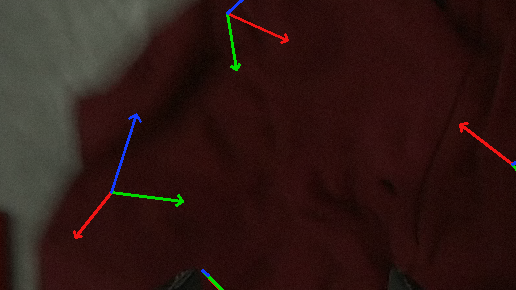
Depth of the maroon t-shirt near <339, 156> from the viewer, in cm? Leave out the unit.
27.7
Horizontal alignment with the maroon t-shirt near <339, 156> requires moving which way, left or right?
right
